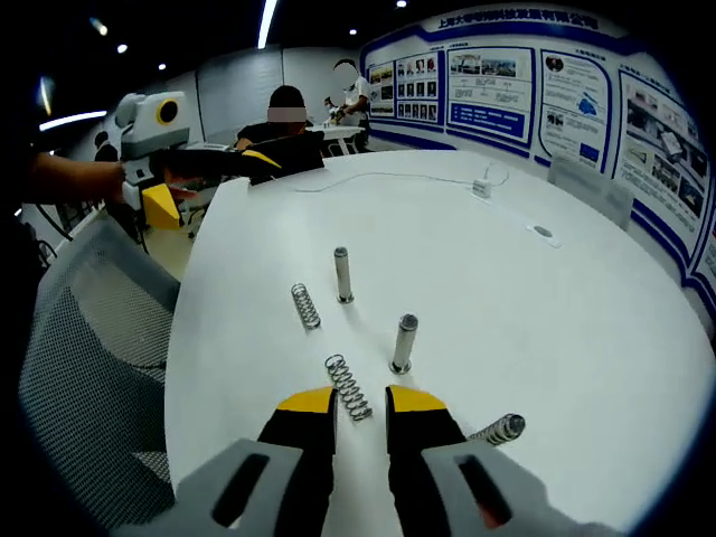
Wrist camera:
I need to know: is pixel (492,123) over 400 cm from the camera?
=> no
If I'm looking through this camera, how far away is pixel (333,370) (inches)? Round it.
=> 7
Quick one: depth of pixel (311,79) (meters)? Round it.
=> 3.27
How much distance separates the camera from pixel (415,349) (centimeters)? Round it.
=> 19
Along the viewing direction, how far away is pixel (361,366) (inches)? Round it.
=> 7
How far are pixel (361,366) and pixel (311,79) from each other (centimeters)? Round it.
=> 504
